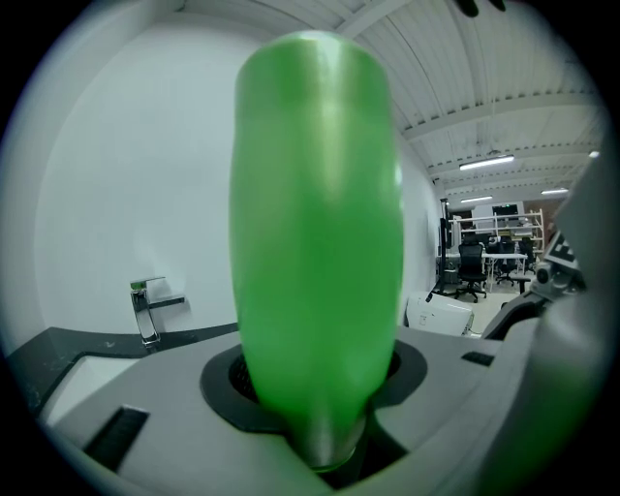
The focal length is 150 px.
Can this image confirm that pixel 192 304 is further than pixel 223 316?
No

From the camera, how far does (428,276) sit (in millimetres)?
2229

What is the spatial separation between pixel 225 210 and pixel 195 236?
0.398 ft

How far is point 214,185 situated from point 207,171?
0.051 meters

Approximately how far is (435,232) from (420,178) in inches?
57.48

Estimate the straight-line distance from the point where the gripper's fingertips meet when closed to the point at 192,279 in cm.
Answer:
43.5

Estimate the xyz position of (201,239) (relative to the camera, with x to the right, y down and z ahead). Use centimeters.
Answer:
(-32.4, -2.1, 37.3)

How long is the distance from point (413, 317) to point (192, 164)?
2035 mm

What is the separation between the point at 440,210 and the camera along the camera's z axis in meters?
3.289

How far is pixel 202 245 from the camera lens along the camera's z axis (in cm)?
37.7

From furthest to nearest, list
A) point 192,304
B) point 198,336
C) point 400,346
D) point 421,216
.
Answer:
point 421,216
point 192,304
point 198,336
point 400,346

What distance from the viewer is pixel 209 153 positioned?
371mm

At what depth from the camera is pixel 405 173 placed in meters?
1.464

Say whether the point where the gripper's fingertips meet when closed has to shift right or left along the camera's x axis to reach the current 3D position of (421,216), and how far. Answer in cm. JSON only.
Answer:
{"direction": "right", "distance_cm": 166.2}

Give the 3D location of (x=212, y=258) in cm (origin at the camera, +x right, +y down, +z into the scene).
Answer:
(-29.7, 3.5, 39.3)

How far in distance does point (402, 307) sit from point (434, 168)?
345.4cm

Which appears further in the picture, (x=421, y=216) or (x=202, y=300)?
(x=421, y=216)

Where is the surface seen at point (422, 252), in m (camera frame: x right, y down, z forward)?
(1.657, 0.083, 1.852)

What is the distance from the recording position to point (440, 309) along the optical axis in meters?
1.002

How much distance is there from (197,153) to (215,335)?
1.829 feet

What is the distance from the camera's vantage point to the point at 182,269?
1.113ft

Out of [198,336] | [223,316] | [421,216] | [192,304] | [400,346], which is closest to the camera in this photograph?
[400,346]

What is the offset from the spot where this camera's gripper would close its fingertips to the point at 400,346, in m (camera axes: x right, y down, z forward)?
(0.036, -0.005, -0.054)

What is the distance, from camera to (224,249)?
1.362 ft

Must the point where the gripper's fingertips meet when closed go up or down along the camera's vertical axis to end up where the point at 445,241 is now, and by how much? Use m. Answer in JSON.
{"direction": "up", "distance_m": 0.142}

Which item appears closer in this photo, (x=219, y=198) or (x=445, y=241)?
(x=219, y=198)

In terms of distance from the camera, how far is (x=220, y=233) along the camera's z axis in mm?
408
